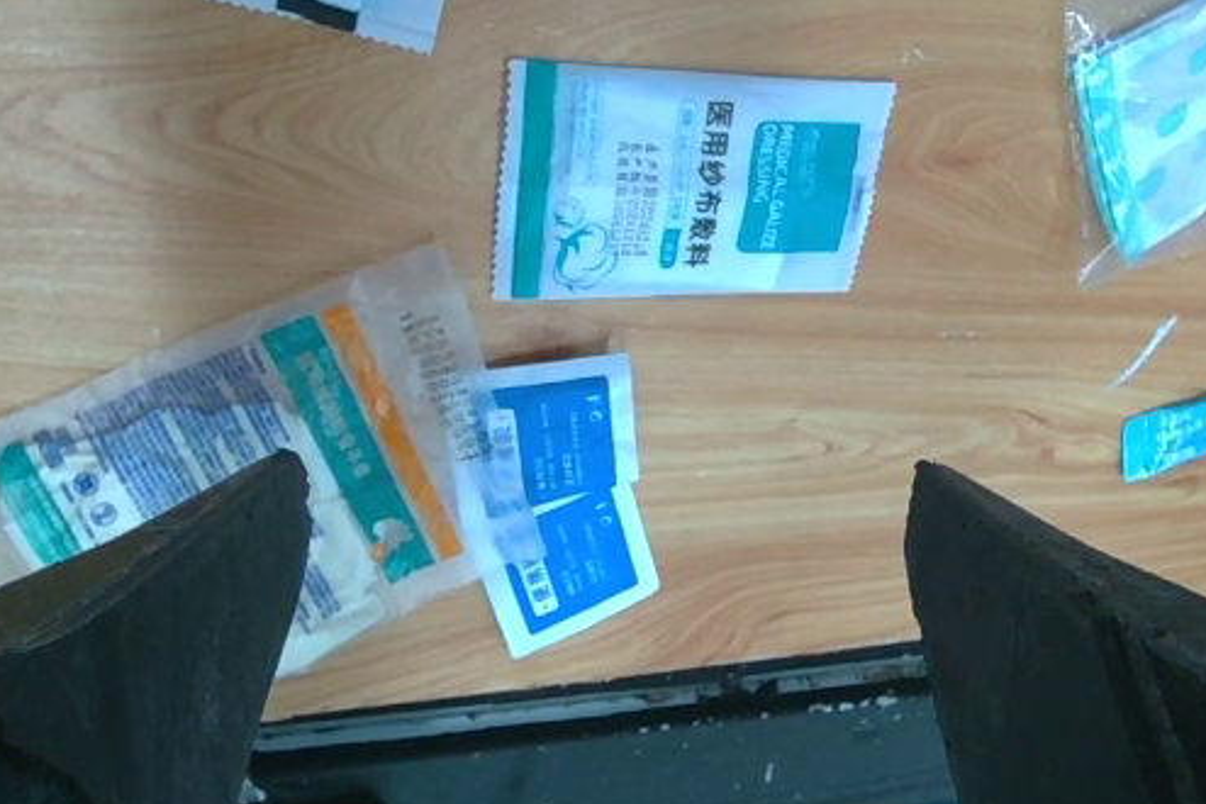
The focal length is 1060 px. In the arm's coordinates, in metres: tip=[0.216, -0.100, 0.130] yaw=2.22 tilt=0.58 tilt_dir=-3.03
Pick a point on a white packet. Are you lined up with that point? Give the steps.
White packet: pixel (688, 179)
Spot straight below the gripper: (444, 240)
Offset right in the image ≈ 0.062 m
Offset up in the image ≈ 0.012 m
Image right, in the arm's axes = (cos(yaw), sin(yaw)) = (cos(2.22), sin(2.22)) = (-0.605, 0.797)
Image up, in the arm's axes = (-sin(yaw), cos(yaw)) = (-0.797, -0.605)
Move = offset right × image right + offset up × image up = 0.062 × (-0.605, 0.797) + 0.012 × (-0.797, -0.605) = (-0.047, 0.042) m
New position = tip + move = (0.216, -0.100) + (-0.047, 0.042) = (0.169, -0.058) m
Distance to move = √((-0.047)² + 0.042²) = 0.063 m
Lined up (within 0.02 m)? 0.063 ≥ 0.02, so no
